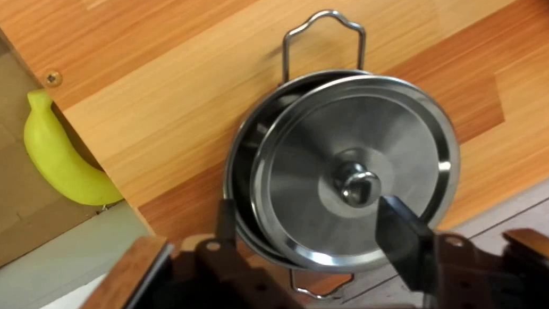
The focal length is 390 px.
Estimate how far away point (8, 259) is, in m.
0.314
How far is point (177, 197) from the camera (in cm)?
20.8
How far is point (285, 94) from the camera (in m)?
0.173
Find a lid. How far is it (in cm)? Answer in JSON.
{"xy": [360, 145], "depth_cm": 17.1}
